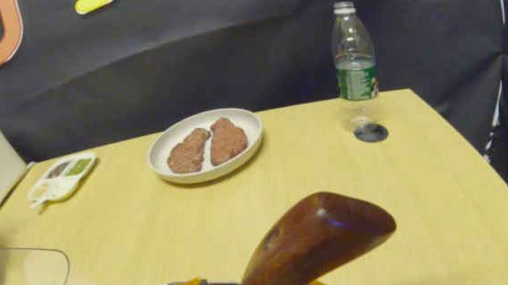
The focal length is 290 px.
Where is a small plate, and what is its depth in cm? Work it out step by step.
Pixel: (244, 120)
Edge pixels: (151, 166), (261, 126)
Size in the image = √((261 - 151)² + (166 - 126)²) = 117 px
Physical size ≈ 20.4 cm
Depth = focal length · physical size / size in the image = 290 · 20.4 / 117 = 50.6 cm
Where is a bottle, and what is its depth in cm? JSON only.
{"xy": [352, 48], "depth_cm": 34.5}
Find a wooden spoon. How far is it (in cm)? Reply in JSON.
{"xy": [332, 227], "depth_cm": 7.8}
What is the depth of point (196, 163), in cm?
45.8
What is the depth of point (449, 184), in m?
0.288
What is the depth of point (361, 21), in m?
0.533
